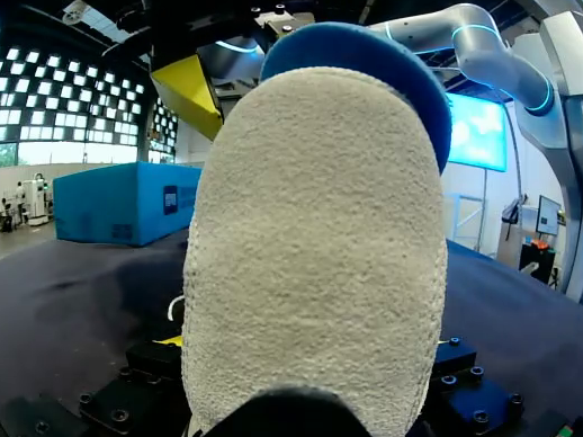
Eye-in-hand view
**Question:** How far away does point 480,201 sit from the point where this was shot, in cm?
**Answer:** I'd say 240.7 centimetres.

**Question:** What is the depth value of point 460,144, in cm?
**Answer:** Estimated at 154.8 centimetres.

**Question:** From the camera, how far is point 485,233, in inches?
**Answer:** That's 97.8 inches.

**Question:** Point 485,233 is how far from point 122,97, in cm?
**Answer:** About 744.3 centimetres, straight-line.

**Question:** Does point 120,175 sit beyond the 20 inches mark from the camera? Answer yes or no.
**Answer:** No

